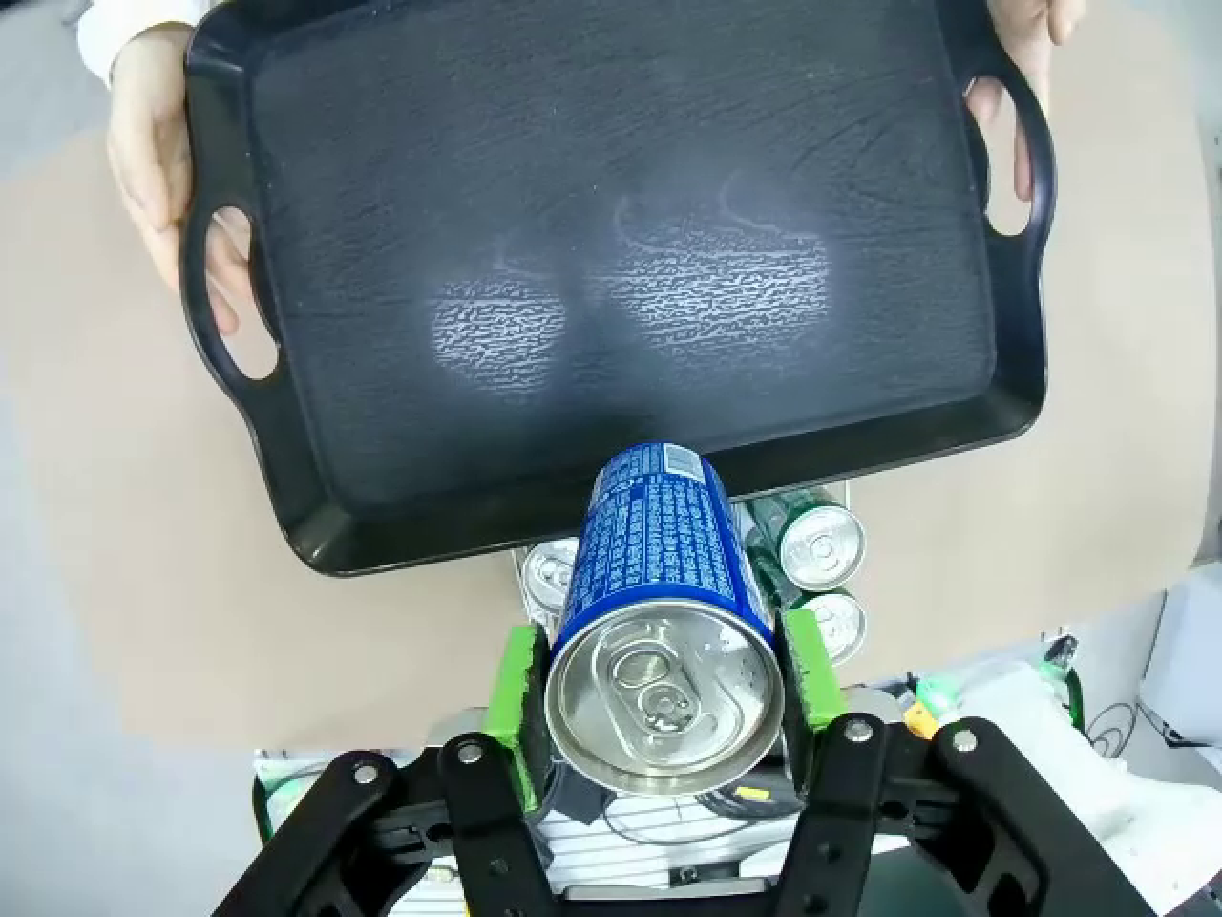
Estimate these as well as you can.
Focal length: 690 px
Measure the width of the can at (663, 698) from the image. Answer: 4.1 centimeters
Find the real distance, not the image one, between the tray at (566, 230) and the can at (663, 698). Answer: 23.4 centimeters
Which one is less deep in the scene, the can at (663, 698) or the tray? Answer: the can
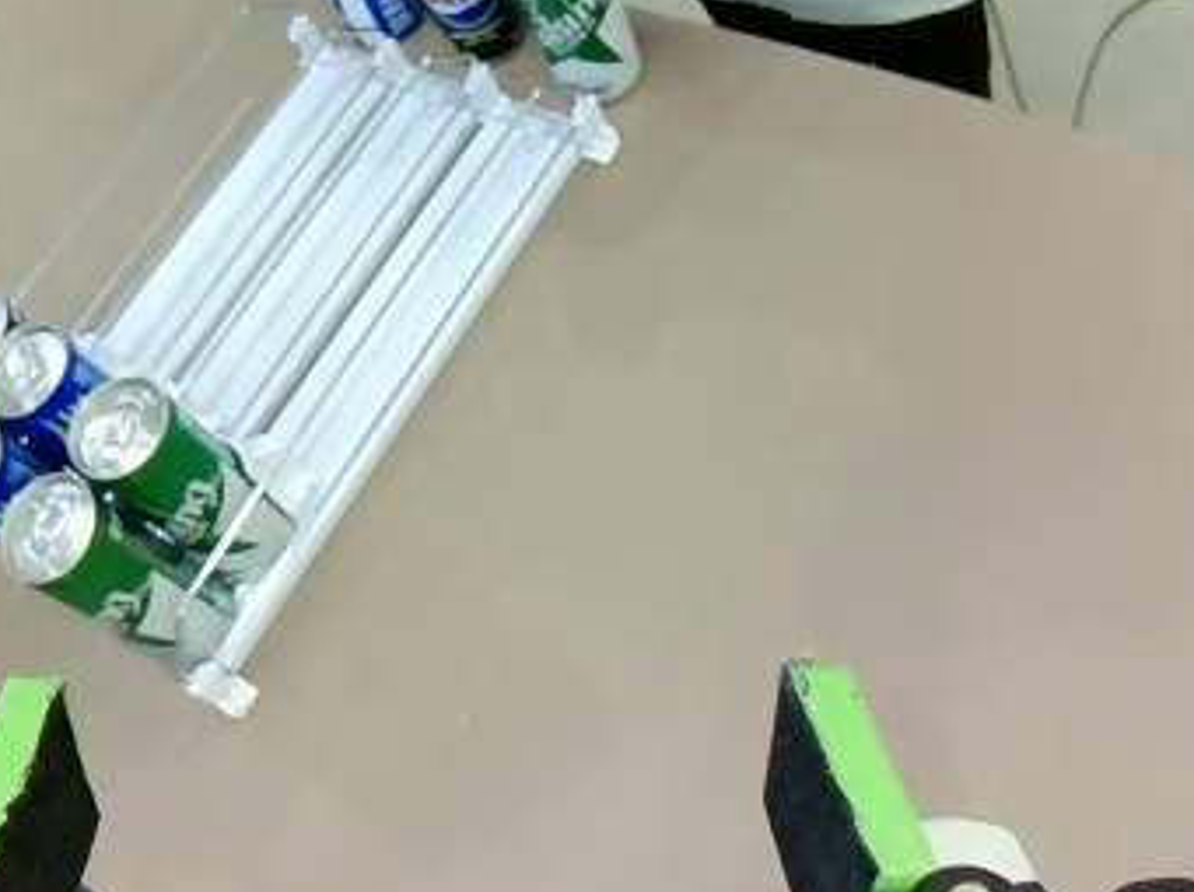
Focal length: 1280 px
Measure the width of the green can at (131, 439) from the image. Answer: 5.0 centimeters
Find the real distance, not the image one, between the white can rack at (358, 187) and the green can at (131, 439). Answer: 26.5 centimeters
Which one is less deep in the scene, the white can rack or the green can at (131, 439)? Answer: the green can
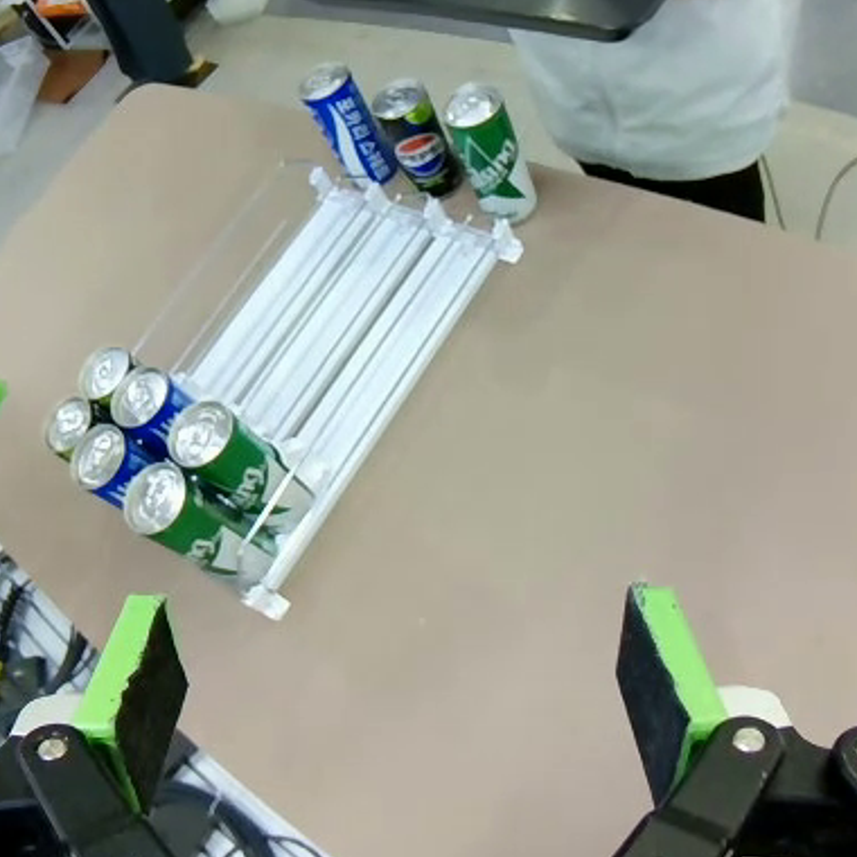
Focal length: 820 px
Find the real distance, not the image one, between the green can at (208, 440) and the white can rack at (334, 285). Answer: 26.1 centimeters
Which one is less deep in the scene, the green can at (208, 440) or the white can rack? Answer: the green can
